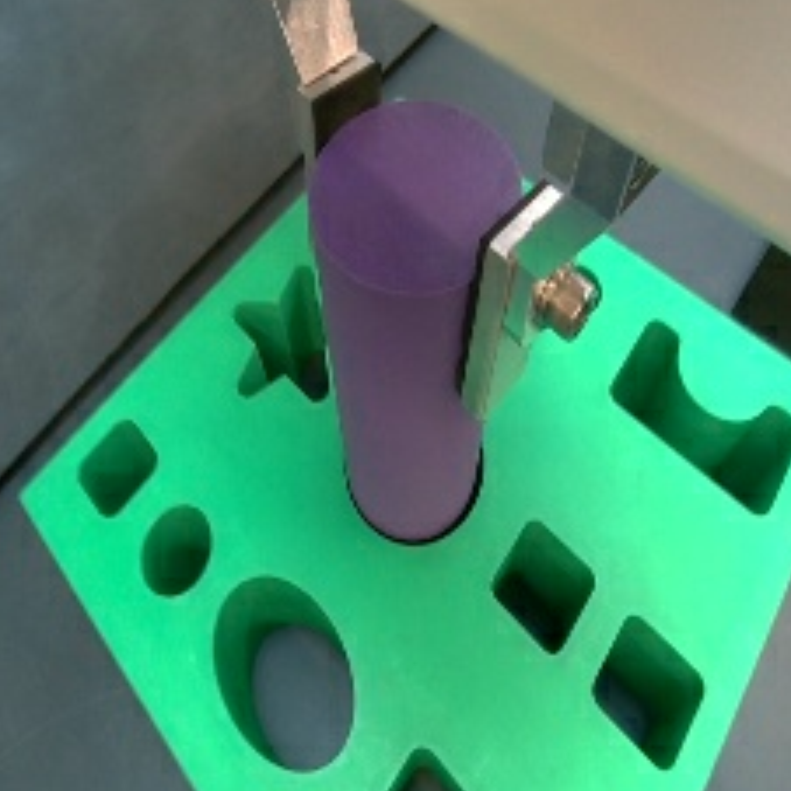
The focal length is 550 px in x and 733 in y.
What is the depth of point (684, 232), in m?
0.302
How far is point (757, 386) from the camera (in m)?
0.207
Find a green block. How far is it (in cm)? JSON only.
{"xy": [572, 663], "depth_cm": 17.3}
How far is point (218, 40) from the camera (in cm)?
30.9
